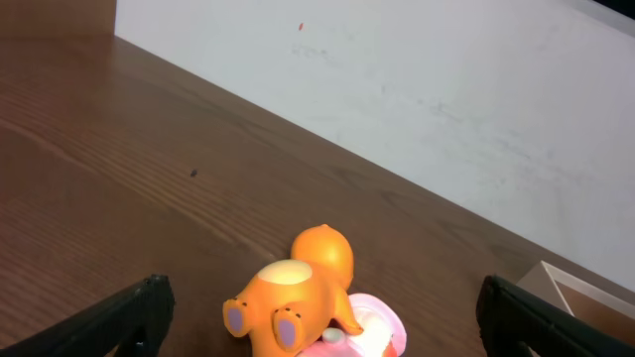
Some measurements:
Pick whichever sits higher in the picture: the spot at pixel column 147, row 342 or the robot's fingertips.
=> the robot's fingertips
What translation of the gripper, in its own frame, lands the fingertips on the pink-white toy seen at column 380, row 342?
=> right: 0.045 m, down: 0.140 m, forward: 0.089 m
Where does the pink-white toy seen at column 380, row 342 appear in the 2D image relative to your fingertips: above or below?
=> below
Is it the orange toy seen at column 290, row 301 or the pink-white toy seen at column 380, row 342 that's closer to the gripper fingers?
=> the orange toy
